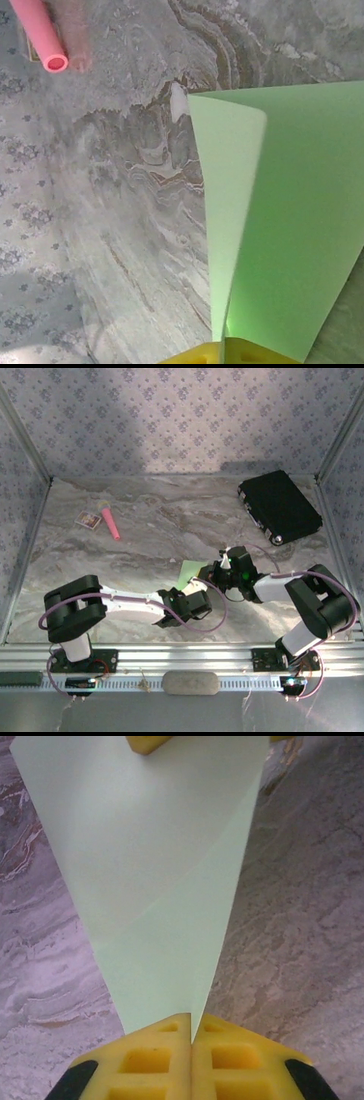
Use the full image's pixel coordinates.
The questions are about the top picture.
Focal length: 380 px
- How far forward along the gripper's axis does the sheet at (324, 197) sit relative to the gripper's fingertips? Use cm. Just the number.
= 2.0
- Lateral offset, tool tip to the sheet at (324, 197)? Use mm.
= right 26
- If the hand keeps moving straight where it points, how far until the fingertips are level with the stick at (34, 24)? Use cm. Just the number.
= 31.2
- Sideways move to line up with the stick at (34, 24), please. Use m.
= left 0.168
